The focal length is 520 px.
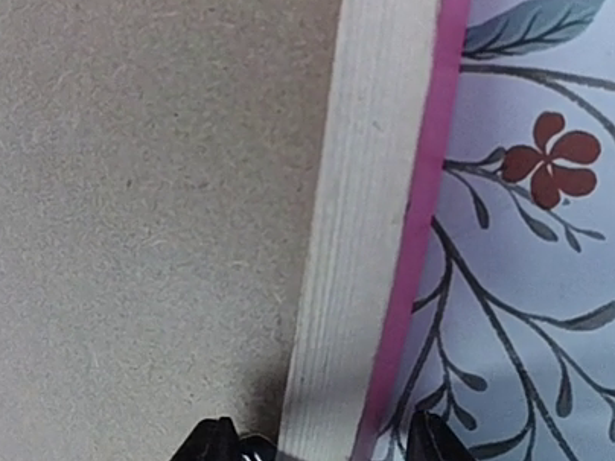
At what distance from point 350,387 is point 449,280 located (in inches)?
1.01

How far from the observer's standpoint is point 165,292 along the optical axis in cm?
11.0

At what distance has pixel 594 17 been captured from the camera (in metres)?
0.068

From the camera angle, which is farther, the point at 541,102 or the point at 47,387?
the point at 47,387

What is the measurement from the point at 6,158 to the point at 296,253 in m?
0.092

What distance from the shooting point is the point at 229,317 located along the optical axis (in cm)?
10.4

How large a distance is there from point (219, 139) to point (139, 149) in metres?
0.021

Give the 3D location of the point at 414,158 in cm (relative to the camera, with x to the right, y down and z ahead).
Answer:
(1.5, -1.0, 7.0)

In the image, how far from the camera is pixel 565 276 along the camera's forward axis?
3.18 inches

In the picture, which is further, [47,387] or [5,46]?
[47,387]

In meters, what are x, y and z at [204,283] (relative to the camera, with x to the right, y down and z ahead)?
(-0.021, 0.011, 0.105)

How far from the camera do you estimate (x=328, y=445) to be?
0.091 meters

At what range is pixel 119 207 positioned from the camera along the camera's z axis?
11.1 cm

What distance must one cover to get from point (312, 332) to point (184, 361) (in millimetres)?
42

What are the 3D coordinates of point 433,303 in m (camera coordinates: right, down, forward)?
(0.023, 0.014, 0.093)

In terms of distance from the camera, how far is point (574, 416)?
0.085 m

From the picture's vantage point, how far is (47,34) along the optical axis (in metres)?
0.110

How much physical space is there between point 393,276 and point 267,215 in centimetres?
2.9

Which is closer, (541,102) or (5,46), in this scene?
(541,102)

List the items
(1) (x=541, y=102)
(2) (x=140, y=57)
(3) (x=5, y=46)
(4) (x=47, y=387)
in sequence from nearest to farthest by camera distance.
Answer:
(1) (x=541, y=102) < (2) (x=140, y=57) < (3) (x=5, y=46) < (4) (x=47, y=387)

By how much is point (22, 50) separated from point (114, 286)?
0.066 meters

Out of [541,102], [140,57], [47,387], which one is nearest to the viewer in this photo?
[541,102]

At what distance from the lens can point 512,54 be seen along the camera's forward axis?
0.076 m
